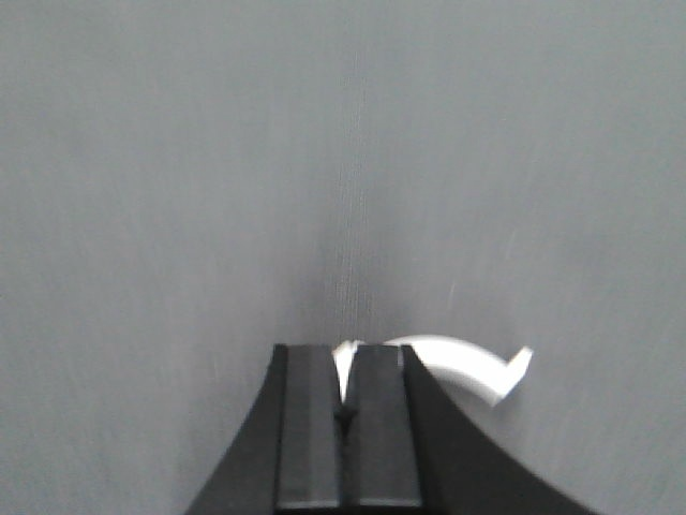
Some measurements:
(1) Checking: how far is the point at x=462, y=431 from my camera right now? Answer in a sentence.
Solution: Relative to the camera, the point at x=462, y=431 sits at a depth of 0.083 metres.
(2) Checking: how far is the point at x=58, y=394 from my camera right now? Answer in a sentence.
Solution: Relative to the camera, the point at x=58, y=394 sits at a depth of 0.306 metres.
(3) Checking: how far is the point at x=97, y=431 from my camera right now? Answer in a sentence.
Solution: Relative to the camera, the point at x=97, y=431 sits at a depth of 0.296 metres.
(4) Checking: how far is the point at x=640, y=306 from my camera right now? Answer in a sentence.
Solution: Relative to the camera, the point at x=640, y=306 sits at a depth of 0.323 metres.
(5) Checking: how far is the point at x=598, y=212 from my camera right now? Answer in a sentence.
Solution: Relative to the camera, the point at x=598, y=212 sits at a depth of 0.356 metres.
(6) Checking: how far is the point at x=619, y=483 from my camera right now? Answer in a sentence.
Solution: Relative to the camera, the point at x=619, y=483 sits at a depth of 0.277 metres.
